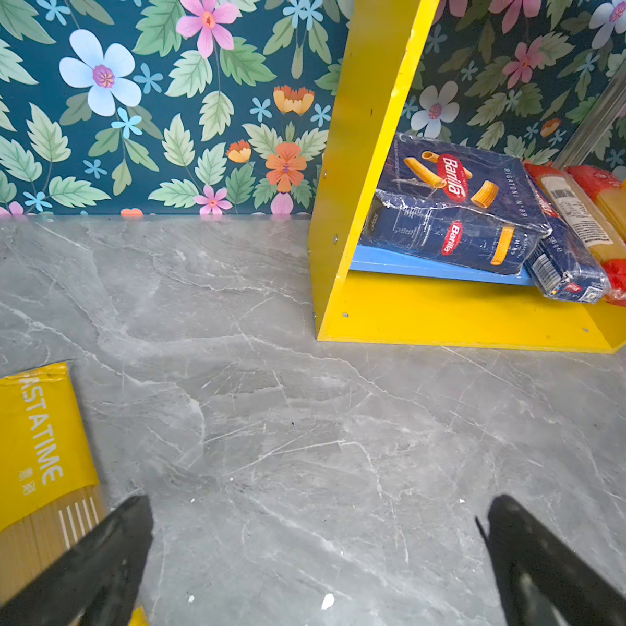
**Question:** How far should you strafe to line up with the label @ 27,431?
**Answer:** 0.270 metres to the left

**Question:** how much do we shift the wrist sideways to center the fingers on the barcode bag @ 41,498
**Answer:** 0.236 metres to the left

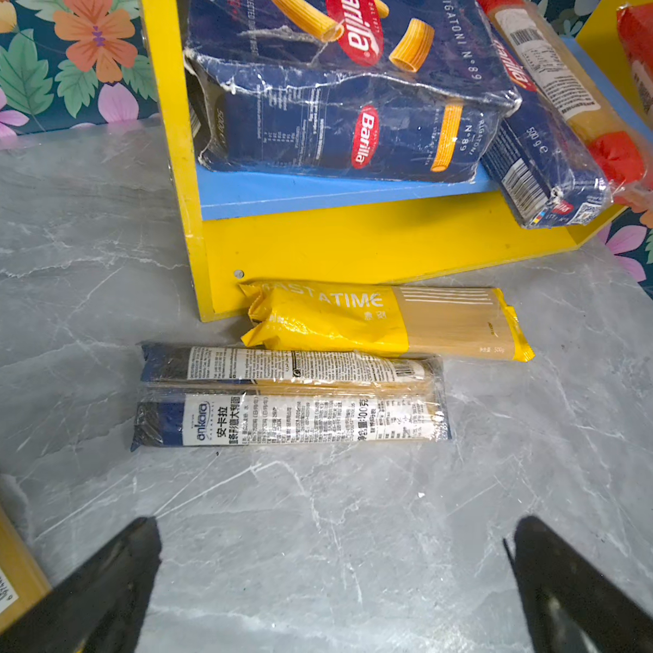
**Question:** How far should you strafe to line up with the wide pasta box @ 369,89?
**Answer:** 0.020 metres to the right

**Question:** how much do we shift the wrist sideways to center the fingers on the yellow-ended bag @ 387,320
**Answer:** 0.049 metres to the right

